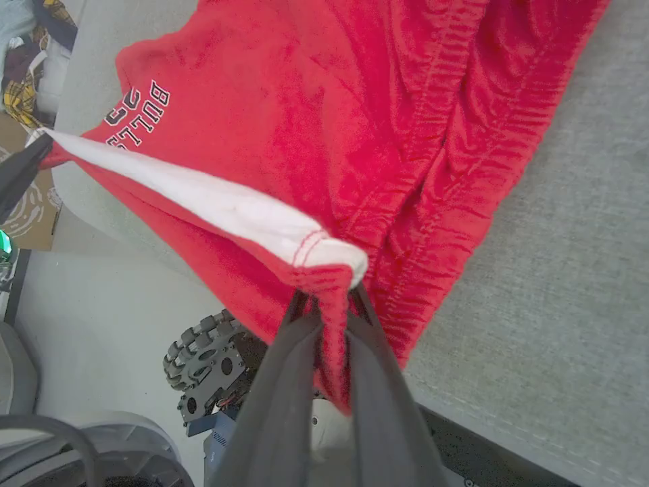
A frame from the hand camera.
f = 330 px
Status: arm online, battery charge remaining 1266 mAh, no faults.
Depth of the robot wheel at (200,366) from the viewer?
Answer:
51.6 cm
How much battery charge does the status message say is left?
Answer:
The status message says 1266 mAh of charge is left.
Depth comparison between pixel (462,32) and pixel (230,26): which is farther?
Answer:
pixel (230,26)
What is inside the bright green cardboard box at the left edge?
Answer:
The cardboard box is brown, not green.
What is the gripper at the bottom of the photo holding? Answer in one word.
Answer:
Cloth
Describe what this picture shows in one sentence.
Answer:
A gripper holds the edge of a red garment with a white underside, spread over a grey surface, with a robot's wheel visible below.
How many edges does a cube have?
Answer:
A cube has 12 edges.
